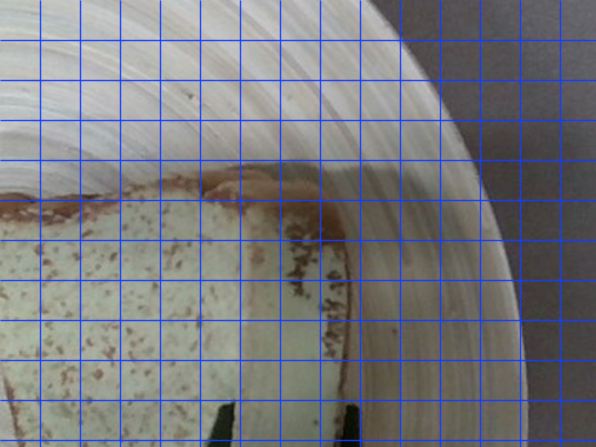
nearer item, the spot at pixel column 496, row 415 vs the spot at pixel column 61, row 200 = the spot at pixel column 496, row 415
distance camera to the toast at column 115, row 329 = 18.1 centimeters
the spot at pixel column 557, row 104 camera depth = 18.8 centimeters
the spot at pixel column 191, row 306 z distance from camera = 17.1 centimeters
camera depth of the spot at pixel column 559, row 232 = 19.6 centimeters
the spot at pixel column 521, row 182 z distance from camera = 19.6 centimeters
